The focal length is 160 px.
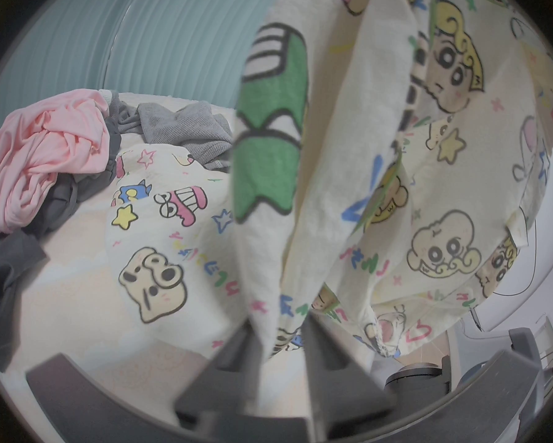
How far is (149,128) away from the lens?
0.774 feet

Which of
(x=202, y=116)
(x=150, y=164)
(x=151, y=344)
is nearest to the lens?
(x=151, y=344)

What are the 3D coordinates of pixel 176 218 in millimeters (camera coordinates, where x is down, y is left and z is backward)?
(-3, 89, -130)

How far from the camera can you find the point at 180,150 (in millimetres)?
175

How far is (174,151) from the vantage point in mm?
164

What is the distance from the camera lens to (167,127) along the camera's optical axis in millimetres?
224

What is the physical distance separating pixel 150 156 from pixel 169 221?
0.09 metres

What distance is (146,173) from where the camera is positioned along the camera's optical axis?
144mm

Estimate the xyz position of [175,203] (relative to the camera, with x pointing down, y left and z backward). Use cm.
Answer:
(-1.6, 9.0, -12.9)

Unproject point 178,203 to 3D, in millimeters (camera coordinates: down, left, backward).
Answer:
(-17, 89, -132)

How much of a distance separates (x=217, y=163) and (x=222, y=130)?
0.06 metres

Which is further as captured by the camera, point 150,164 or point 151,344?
point 150,164

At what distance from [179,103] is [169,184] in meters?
0.92

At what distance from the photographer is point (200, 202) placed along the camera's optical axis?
0.14 metres

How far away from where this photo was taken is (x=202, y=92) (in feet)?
3.71

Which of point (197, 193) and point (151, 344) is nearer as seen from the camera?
point (151, 344)

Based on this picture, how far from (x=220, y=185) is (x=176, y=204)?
0.181 ft

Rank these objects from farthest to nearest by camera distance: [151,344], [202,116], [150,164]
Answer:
[202,116]
[150,164]
[151,344]

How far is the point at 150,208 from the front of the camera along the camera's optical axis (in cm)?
12.0

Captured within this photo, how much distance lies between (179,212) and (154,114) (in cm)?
28.8

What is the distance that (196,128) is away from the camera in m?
0.23

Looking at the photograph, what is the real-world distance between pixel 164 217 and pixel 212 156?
0.17 metres
